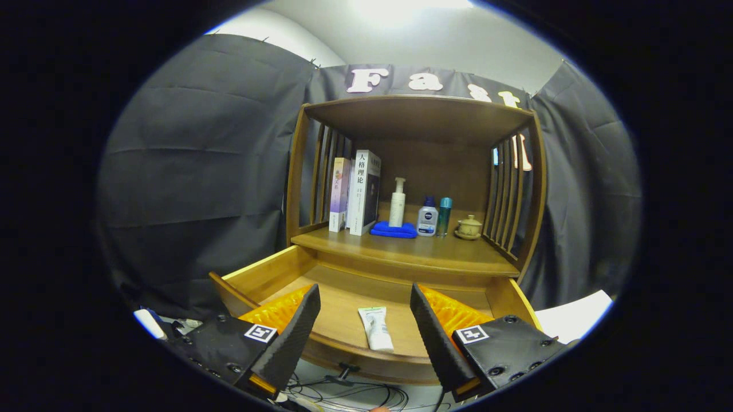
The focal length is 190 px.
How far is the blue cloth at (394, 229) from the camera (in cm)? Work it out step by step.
Real size ≈ 12.7 cm
Edge pixels: (372, 228), (416, 231)
Apparent size = √((416 − 372)² + (231 − 228)²) = 44 px
Depth = focal length × real size ÷ apparent size = 190 × 12.7 ÷ 44 = 54.8 cm
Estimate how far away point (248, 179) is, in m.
0.80
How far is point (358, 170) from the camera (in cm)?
49.7
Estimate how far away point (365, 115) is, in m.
0.43
